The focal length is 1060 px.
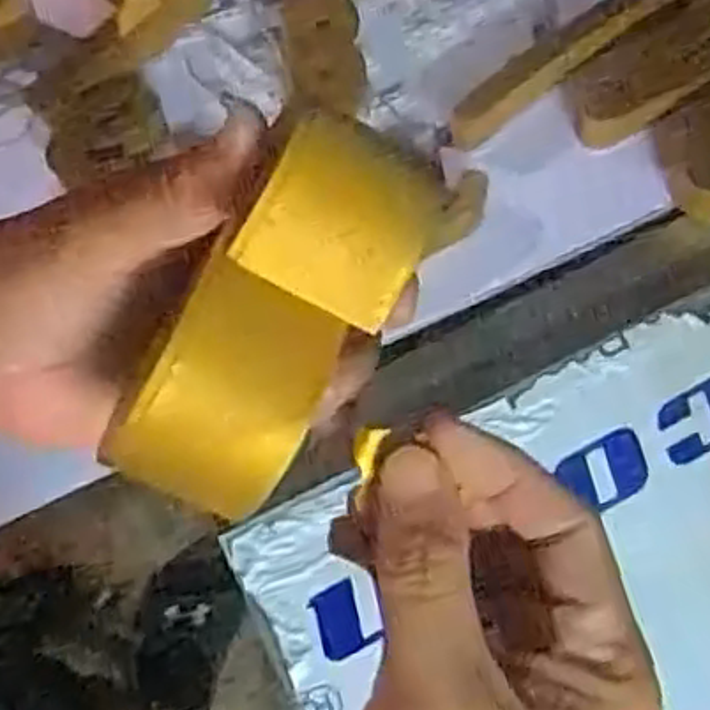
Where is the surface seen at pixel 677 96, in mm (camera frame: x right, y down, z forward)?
(251, -201, 798)

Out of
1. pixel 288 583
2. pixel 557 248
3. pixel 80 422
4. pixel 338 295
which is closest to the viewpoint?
pixel 338 295

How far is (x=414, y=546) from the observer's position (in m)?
0.270

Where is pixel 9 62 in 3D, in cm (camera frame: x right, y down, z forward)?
(-27.6, -23.4, 84.5)

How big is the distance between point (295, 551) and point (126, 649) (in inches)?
29.88

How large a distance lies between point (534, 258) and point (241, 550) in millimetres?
299

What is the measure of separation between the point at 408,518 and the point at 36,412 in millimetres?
123

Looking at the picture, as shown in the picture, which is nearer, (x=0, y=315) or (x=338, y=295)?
(x=338, y=295)

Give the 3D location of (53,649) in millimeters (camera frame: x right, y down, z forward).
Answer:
(-366, 356, 1367)

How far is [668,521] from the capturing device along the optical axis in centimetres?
68.8

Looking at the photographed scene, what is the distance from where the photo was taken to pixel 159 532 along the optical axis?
144.6cm

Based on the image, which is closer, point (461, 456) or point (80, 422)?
point (461, 456)

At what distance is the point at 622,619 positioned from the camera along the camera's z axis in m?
0.278

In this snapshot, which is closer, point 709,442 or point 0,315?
point 0,315

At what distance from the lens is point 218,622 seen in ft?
4.519

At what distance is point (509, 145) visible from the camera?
2.661 feet

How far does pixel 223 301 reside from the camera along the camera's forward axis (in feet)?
0.896

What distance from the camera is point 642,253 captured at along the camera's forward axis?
781 mm

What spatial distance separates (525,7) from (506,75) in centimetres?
8.8

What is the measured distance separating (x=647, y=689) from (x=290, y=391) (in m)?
0.117

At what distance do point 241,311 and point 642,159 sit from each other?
597 millimetres

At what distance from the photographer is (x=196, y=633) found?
1.373 m

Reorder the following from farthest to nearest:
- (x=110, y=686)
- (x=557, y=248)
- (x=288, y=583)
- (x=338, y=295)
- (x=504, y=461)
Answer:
(x=110, y=686) → (x=557, y=248) → (x=288, y=583) → (x=504, y=461) → (x=338, y=295)
